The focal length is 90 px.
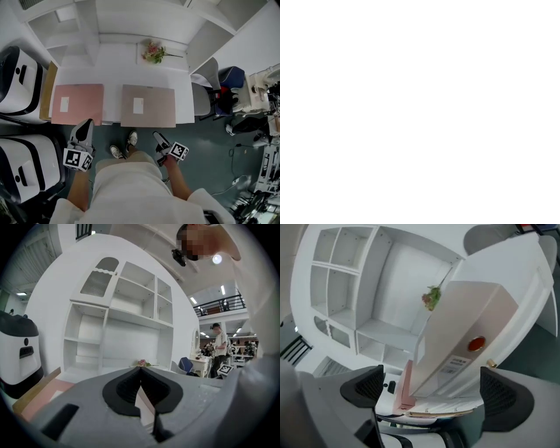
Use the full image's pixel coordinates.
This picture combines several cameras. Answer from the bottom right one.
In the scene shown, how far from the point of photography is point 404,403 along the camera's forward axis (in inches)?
11.89

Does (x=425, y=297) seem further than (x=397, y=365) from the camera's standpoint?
No

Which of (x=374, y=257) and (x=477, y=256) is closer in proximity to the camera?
(x=477, y=256)

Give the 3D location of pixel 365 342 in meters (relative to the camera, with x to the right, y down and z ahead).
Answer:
(-0.575, 0.081, 0.835)

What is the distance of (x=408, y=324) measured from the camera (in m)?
0.83

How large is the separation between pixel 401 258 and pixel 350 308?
71.4 centimetres

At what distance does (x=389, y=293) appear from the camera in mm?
667

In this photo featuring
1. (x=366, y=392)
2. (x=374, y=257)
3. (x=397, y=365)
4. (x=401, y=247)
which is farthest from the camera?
(x=397, y=365)

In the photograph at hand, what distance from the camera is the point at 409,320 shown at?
80.3 cm

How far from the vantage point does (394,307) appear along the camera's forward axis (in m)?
0.74

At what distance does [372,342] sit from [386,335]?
0.34m

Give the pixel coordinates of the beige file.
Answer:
(464, 333)

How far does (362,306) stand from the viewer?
566 mm

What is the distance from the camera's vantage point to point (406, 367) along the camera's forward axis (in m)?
0.47

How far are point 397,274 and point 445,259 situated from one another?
1.283ft

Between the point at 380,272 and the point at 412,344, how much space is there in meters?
0.65

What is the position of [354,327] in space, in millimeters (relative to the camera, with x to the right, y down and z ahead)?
(-501, -54, 581)

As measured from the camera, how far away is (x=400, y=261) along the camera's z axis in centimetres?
51.4
